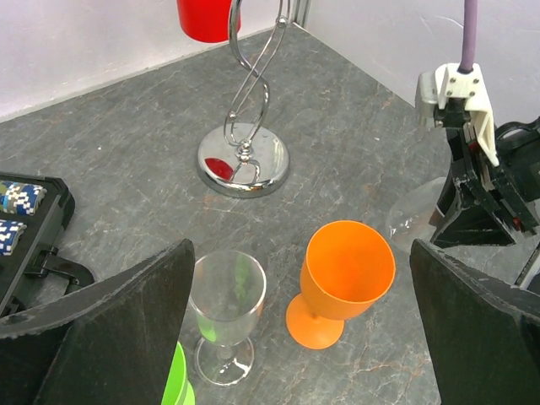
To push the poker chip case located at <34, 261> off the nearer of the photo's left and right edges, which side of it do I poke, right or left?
right

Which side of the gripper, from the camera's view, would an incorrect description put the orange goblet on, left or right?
left

